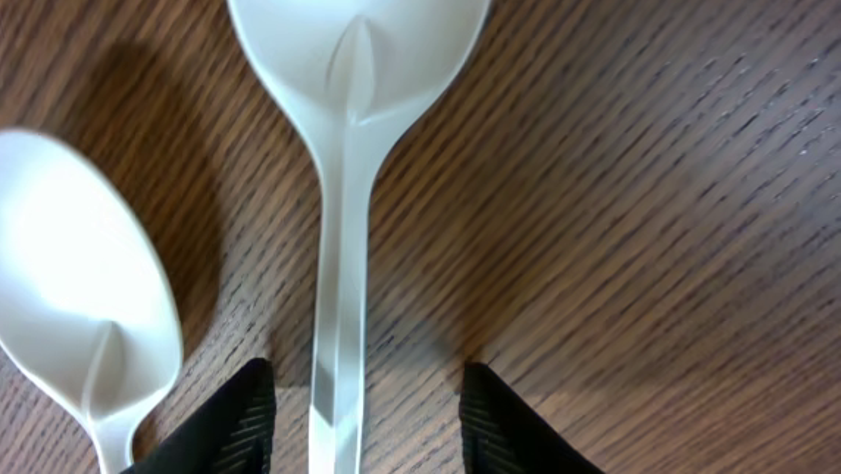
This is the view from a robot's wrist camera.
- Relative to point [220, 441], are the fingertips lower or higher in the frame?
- higher
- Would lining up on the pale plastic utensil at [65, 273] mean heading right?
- no
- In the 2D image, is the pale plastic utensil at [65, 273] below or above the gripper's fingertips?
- above
